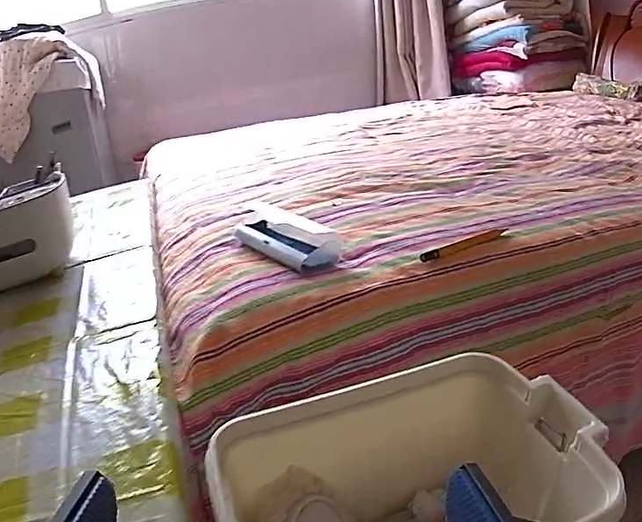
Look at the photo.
How far does the bin near <587, 483> lie from the point of view of this shot?
Options: 2.4 feet | 1.5 feet | 0.9 feet | 0.5 feet
Answer: 0.9 feet
From the camera, how far is the spot at pixel <154, 126>?
Options: 4.9 feet | 16.7 feet | 2.6 feet | 9.0 feet
Answer: 9.0 feet
Straight-line distance, the spot at pixel <47, 405> to the bin near <587, 483>?
Options: 1.3 feet | 2.5 feet
Answer: 1.3 feet
need distance the spot at pixel <503, 18> to the spot at pixel <322, 86>
Options: 9.0 feet | 3.6 feet | 2.3 feet | 5.7 feet
Answer: 3.6 feet
Distance of the spot at pixel <503, 18> from the lens?
Options: 7.8 feet | 4.1 feet | 14.8 feet | 2.2 feet
Answer: 7.8 feet
I want to know how far the spot at pixel <47, 405> is from the camera.
Options: 0.3 feet | 1.3 feet | 0.5 feet | 0.8 feet
Answer: 1.3 feet
Where along the depth axis is the spot at pixel <322, 86>, counting from the camera?
Options: 3.2 feet | 5.6 feet | 9.8 feet | 17.0 feet
Answer: 9.8 feet
How far would I have to move to get from the spot at pixel <231, 378> to the spot at pixel <154, 126> in a straight line?
Options: 8.4 feet | 12.1 feet | 5.9 feet
Answer: 8.4 feet
